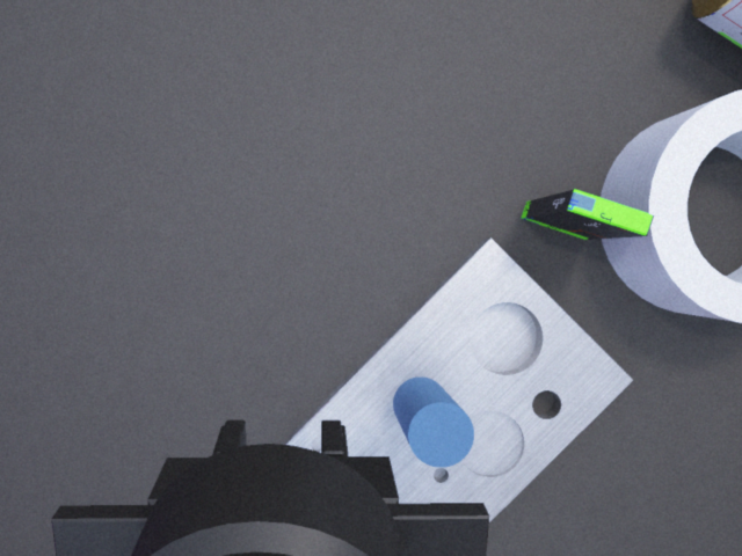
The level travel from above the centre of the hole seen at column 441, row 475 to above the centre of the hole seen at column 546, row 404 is 6.9 cm.
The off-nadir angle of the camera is 6 deg.
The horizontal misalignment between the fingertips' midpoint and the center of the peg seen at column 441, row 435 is 6.9 cm.
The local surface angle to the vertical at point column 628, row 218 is 90 deg.
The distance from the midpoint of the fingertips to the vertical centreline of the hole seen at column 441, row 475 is 9.7 cm.
